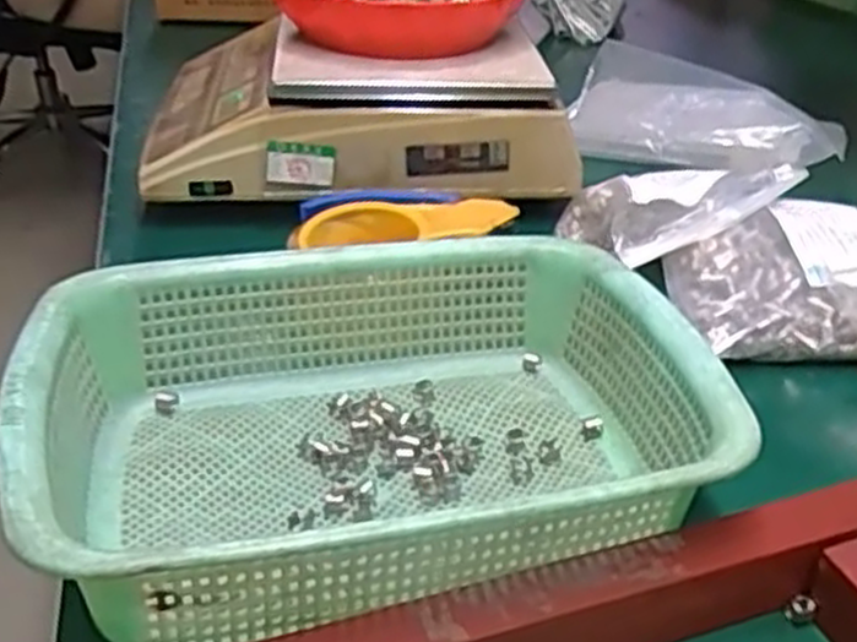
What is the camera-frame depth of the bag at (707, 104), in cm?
90.4
